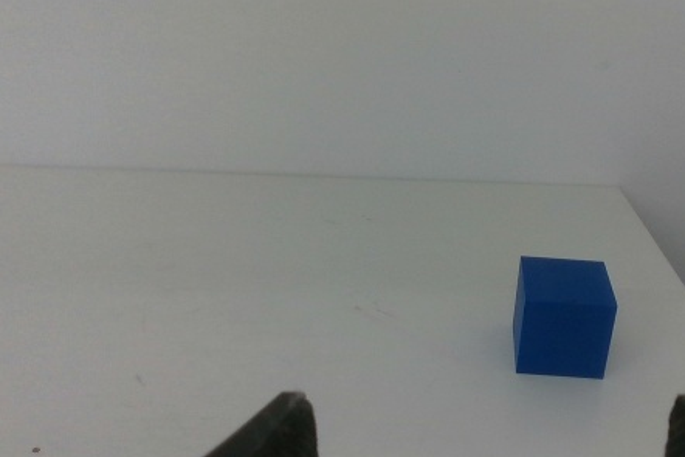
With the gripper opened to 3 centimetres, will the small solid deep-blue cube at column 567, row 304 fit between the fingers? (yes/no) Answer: no
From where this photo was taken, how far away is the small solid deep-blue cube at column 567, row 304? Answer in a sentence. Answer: Seen from the camera, the small solid deep-blue cube at column 567, row 304 lies at a depth of 368 millimetres.
